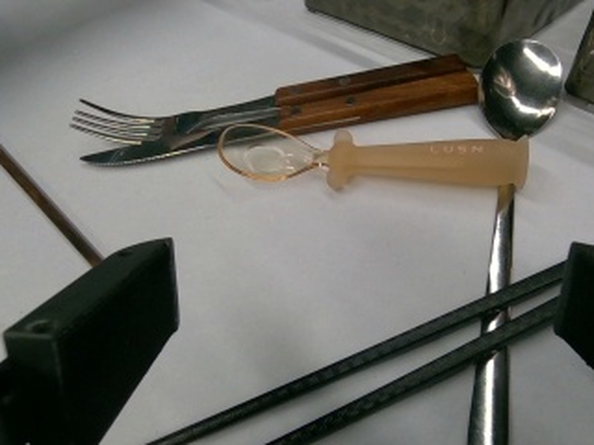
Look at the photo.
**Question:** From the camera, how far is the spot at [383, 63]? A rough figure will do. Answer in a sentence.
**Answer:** The depth is 22 cm.

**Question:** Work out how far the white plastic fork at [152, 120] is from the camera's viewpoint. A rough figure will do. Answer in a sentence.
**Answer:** I can't tell, because I don't see any white plastic fork.

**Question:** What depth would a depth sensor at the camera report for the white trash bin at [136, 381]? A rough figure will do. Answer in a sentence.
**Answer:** No white trash bin in view, so I can't say.

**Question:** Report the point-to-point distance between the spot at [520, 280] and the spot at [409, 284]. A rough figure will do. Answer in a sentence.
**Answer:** I get 4 cm.

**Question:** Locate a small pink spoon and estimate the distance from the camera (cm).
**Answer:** [396, 160], 16 cm

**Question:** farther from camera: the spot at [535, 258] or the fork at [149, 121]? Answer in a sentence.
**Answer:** The fork at [149, 121], it's more distant.

